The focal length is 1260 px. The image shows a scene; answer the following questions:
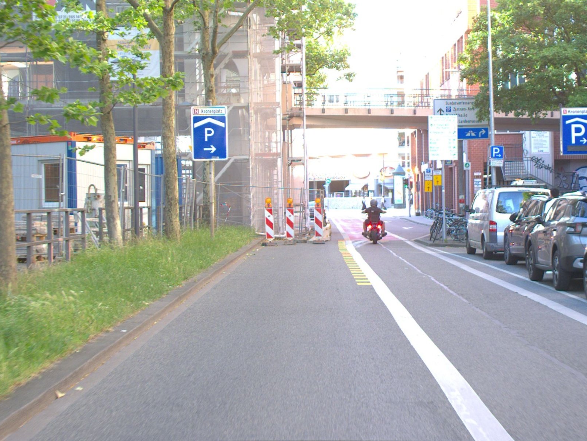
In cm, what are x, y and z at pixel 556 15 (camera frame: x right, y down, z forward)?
(911, -703, 4335)

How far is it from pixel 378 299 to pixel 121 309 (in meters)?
6.13

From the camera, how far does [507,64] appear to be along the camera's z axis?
4257cm

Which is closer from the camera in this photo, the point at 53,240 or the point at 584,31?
the point at 53,240

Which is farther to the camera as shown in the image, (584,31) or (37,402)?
(584,31)

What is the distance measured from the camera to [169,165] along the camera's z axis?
39.3 metres

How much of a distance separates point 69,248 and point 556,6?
80.4 feet

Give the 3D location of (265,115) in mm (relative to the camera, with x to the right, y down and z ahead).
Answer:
(-1078, -4038, 48631)

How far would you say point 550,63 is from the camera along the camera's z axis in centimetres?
4185

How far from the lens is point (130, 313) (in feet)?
48.0

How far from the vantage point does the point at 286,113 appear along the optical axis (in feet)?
163

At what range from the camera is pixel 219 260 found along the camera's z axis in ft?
87.6

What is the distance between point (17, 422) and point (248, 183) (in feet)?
165

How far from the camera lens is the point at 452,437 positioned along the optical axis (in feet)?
26.9

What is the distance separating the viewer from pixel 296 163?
59718mm

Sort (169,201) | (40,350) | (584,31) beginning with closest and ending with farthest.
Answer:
(40,350) → (169,201) → (584,31)

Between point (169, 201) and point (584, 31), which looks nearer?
point (169, 201)

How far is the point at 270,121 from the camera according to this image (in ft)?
161

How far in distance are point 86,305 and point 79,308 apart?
32 cm

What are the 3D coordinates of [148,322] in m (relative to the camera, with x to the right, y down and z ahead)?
(-1.70, 1.18, 14.72)

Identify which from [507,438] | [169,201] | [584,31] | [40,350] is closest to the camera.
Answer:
[507,438]

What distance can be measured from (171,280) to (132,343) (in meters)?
6.74

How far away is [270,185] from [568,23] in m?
12.8
